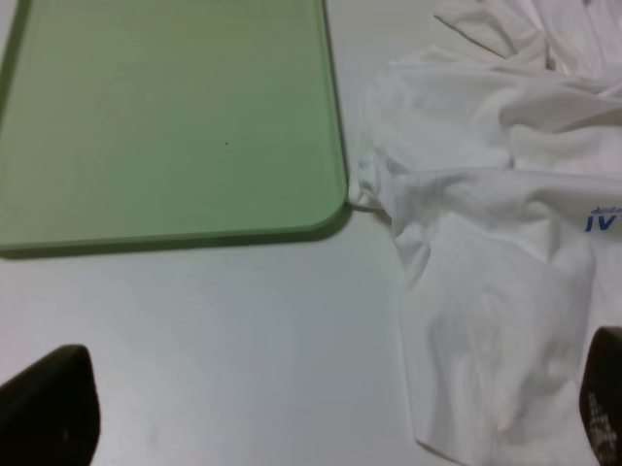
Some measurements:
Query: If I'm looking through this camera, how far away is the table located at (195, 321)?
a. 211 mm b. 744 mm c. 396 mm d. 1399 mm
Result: c
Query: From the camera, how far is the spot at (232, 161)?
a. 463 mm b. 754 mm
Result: a
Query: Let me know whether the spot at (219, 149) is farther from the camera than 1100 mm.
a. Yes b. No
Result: b
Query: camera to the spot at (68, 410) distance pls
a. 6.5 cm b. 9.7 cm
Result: b
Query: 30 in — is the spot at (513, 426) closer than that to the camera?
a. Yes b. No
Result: a
